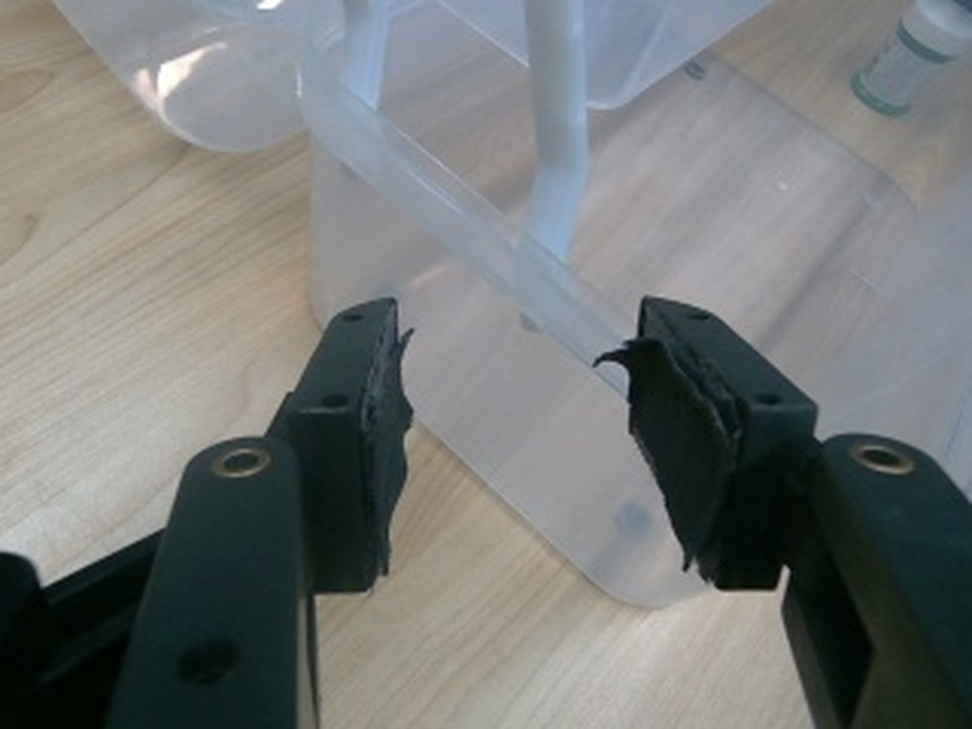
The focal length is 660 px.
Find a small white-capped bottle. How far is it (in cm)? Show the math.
Position in the image: (937, 31)
Endpoints: (894, 35), (933, 73)
Apparent size = √((933 - 894)² + (73 - 35)²) = 54 px
True size ≈ 3.2 cm
Depth = focal length × true size / apparent size = 660 × 3.2 / 54 = 39.1 cm
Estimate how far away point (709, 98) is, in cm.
36.7
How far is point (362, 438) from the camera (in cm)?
8.0
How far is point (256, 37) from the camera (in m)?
0.303
